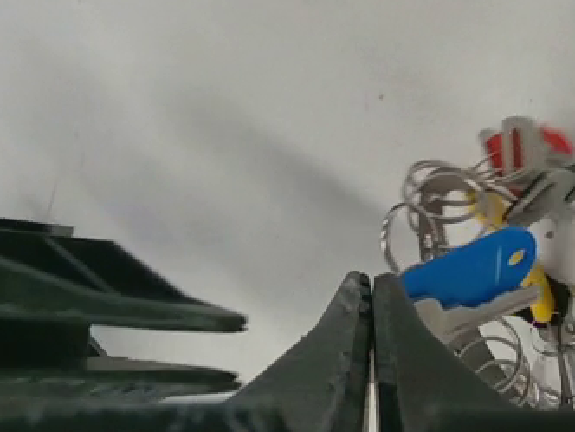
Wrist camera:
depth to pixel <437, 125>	30.8 cm.
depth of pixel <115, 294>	19.7 cm.
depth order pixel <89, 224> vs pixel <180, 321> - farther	Pixel <89, 224>.
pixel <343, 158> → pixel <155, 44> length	19.1 cm.
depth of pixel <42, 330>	23.6 cm.
